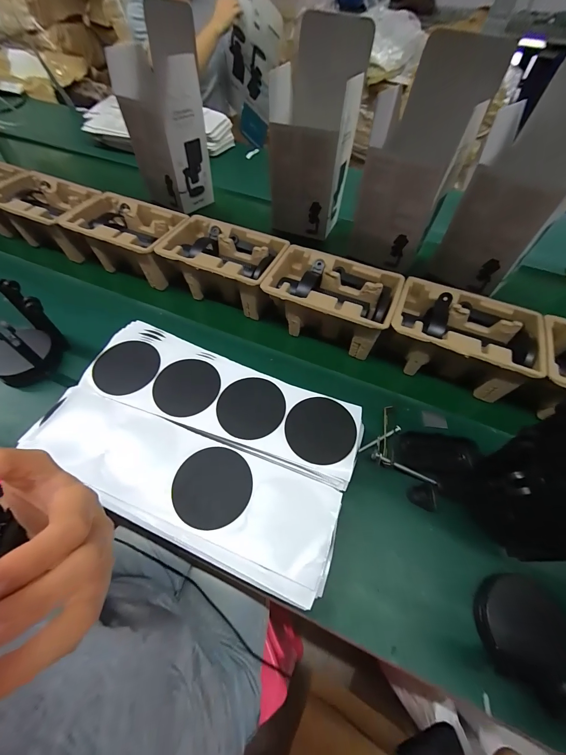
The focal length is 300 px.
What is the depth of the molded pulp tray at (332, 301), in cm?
56.7
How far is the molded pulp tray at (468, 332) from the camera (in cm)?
52.0
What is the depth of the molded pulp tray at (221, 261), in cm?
62.4
